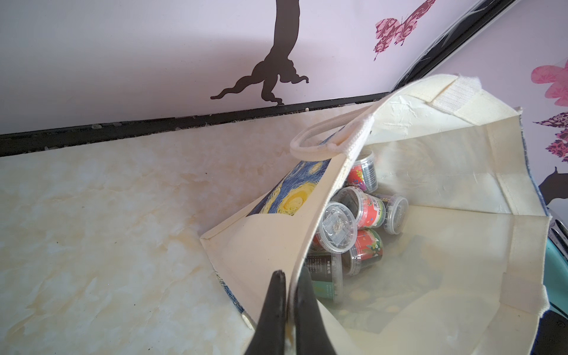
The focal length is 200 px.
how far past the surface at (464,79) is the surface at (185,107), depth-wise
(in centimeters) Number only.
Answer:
21.6
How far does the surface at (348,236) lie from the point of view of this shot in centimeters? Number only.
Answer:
30.3
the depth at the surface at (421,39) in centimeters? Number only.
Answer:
62.3
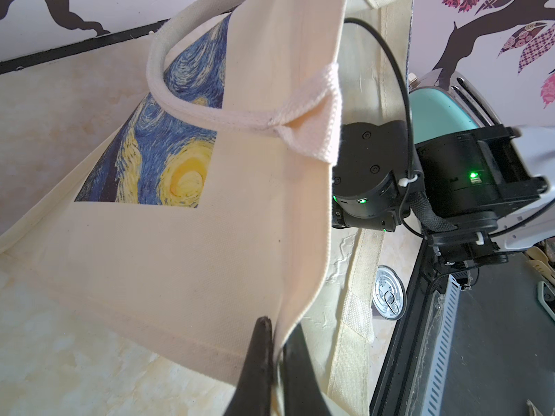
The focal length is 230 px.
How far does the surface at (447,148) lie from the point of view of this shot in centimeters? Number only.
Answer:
19.9
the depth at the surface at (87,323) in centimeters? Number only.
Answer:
26.3
